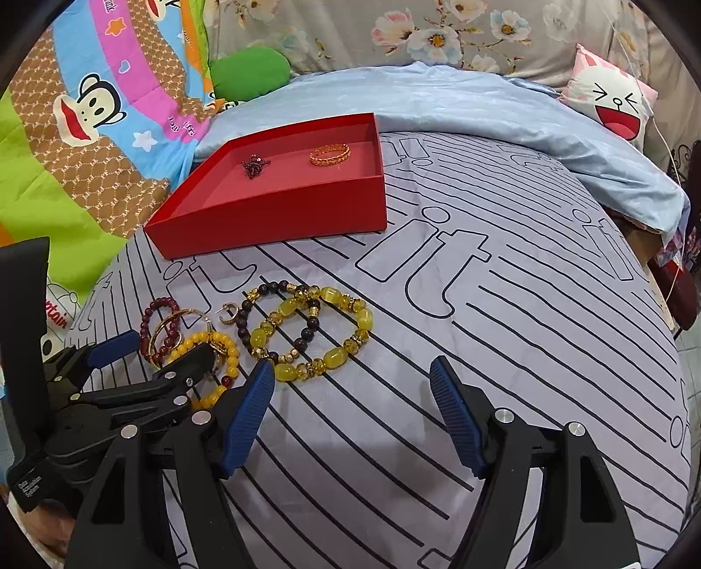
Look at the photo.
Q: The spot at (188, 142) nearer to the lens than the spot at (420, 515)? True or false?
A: False
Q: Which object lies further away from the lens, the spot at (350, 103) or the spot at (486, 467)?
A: spot at (350, 103)
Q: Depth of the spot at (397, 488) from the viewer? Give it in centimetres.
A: 10.6
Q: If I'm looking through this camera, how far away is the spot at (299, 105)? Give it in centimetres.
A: 49.7
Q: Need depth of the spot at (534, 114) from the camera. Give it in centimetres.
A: 39.2
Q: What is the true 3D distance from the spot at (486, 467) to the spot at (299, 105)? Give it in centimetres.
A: 66.7
